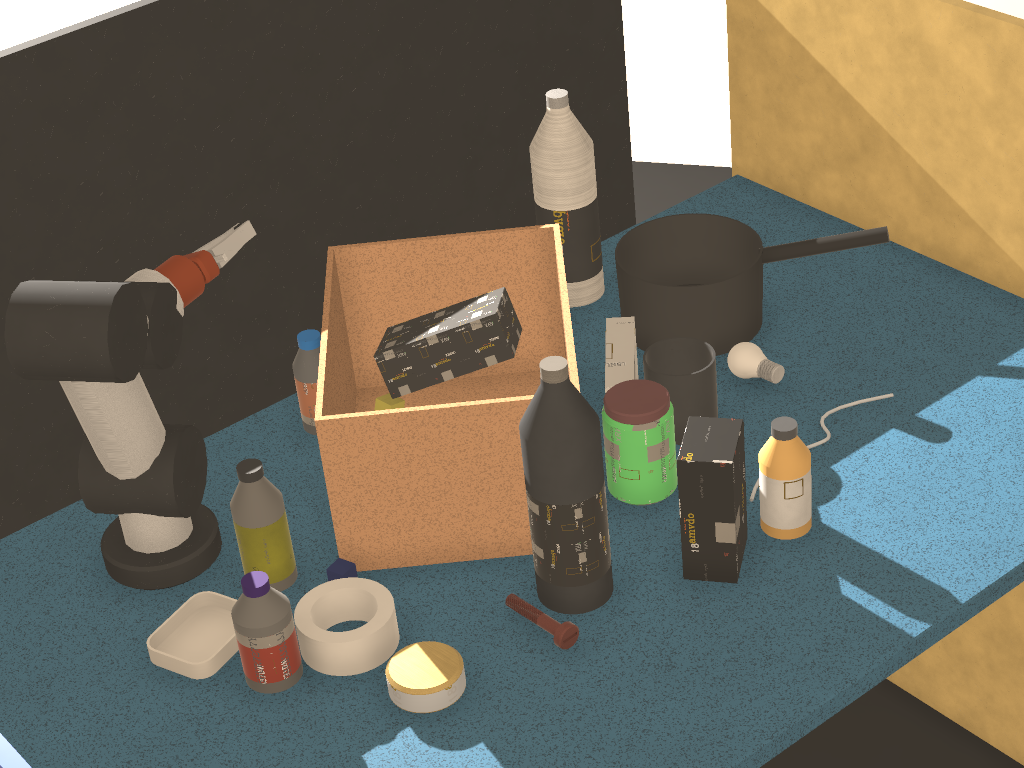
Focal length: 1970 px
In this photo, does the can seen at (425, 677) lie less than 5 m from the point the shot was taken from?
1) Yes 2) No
1

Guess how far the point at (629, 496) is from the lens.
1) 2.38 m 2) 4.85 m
1

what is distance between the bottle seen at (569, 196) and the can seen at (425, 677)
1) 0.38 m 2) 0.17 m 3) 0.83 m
3

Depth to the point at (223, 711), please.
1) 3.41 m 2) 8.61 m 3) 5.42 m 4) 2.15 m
4

